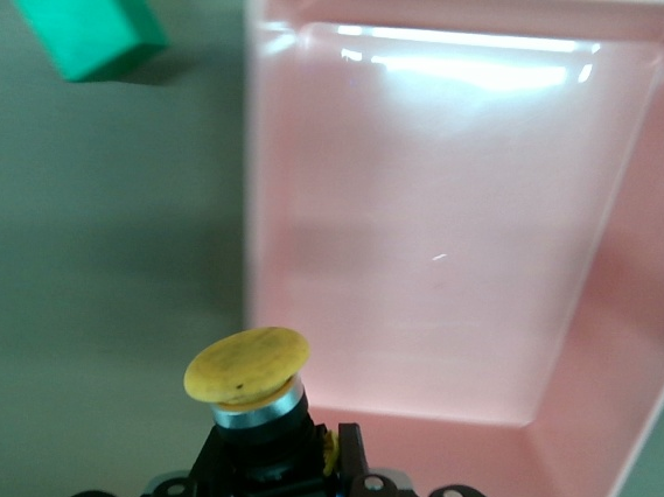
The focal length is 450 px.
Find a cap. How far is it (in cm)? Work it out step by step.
Location: (246, 364)
Edges: (185, 387), (310, 352)
Span in the image = √((310 − 185)² + (387 − 352)²) = 130 px
Physical span ≈ 3.9 cm
Distance = focal length × physical span / span in the image = 450 × 3.9 / 130 = 13.5 cm
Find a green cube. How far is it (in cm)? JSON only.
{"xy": [92, 36], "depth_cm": 24.0}
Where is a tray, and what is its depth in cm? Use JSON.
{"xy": [430, 267], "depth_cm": 33.6}
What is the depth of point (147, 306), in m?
0.369
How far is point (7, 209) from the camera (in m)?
0.340
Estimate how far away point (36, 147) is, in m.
0.318
